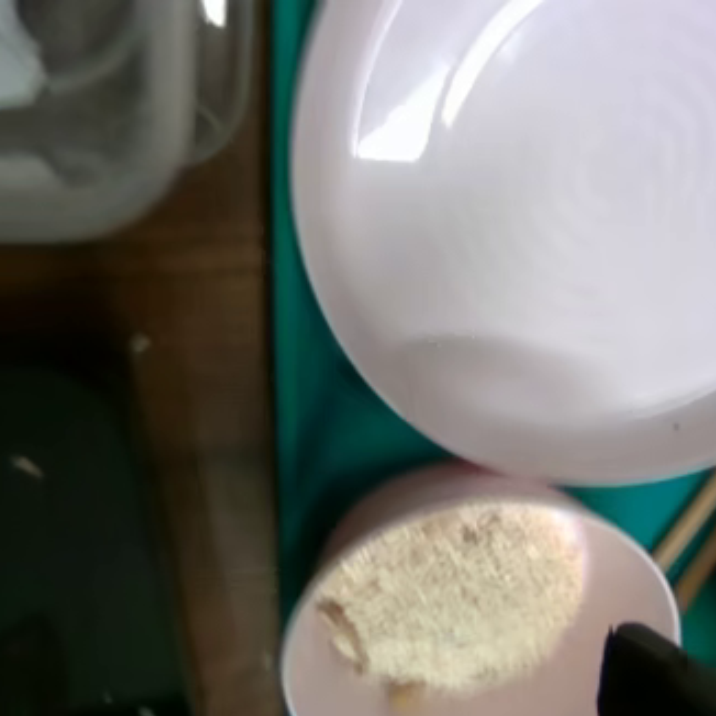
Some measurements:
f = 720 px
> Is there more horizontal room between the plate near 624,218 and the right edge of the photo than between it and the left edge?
no
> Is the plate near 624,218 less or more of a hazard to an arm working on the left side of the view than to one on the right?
less
